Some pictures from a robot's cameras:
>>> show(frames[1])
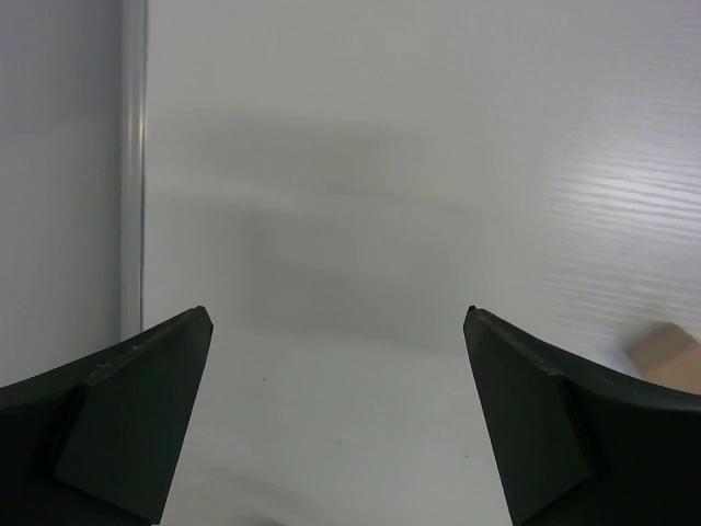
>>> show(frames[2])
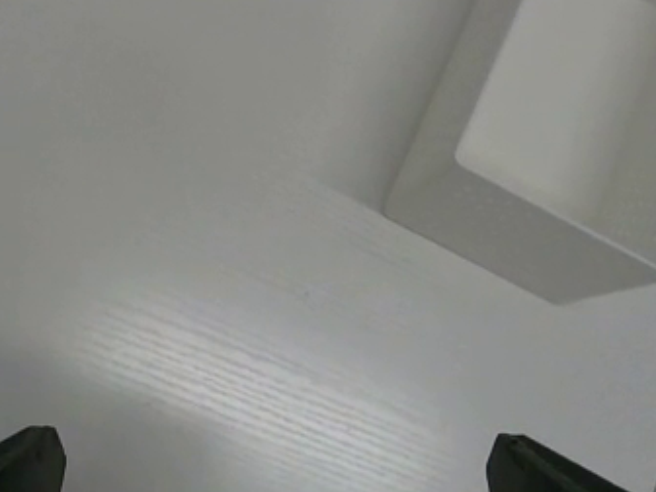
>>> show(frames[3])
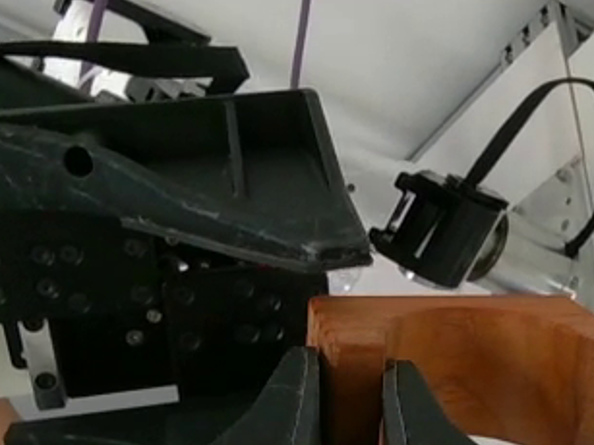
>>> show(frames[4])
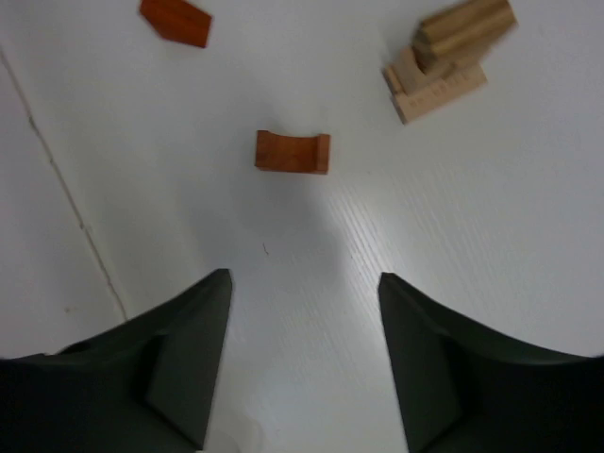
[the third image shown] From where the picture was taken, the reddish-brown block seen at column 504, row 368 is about 152 mm away.
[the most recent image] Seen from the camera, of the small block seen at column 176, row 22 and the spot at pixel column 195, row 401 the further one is the small block seen at column 176, row 22.
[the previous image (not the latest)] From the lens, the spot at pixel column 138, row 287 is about 231 mm away.
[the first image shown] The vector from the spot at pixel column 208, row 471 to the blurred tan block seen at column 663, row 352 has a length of 330 mm.
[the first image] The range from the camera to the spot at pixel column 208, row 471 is 347 mm.
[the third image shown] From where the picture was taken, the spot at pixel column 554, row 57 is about 764 mm away.
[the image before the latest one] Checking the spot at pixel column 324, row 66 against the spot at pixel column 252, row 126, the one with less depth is the spot at pixel column 252, row 126.
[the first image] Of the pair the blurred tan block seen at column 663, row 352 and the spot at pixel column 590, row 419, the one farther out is the blurred tan block seen at column 663, row 352.
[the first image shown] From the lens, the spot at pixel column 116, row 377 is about 91 mm away.
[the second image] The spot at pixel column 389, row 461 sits 409 mm from the camera.
